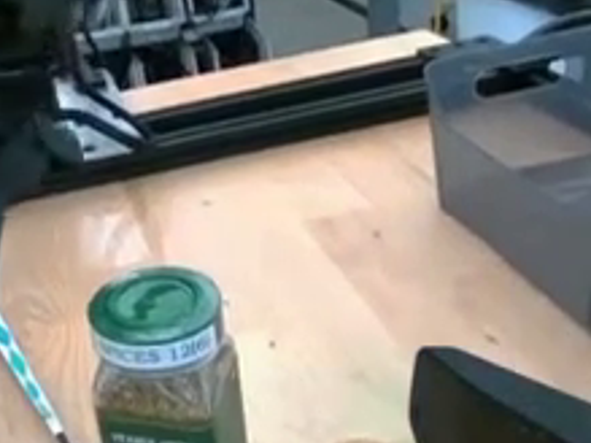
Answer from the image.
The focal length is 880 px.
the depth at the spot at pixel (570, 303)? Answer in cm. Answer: 45.1 centimeters.
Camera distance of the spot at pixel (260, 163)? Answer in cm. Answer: 63.3 centimeters.
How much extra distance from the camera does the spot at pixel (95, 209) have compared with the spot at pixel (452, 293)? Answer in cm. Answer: 10.7 centimeters.
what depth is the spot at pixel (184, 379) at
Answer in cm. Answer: 28.0 centimeters.
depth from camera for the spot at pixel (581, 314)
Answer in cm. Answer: 44.7 centimeters.
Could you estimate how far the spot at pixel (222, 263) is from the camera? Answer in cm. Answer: 51.6 centimeters.
